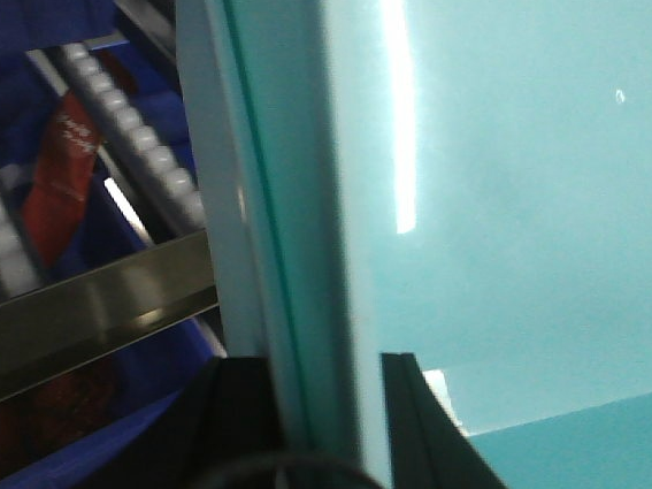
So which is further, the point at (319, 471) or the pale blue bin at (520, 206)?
the pale blue bin at (520, 206)
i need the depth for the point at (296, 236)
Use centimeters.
8.5 cm
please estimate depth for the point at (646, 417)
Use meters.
0.228 m
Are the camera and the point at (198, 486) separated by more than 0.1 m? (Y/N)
N
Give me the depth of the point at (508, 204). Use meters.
0.181 m
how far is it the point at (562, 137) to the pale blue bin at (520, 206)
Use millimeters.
29 mm
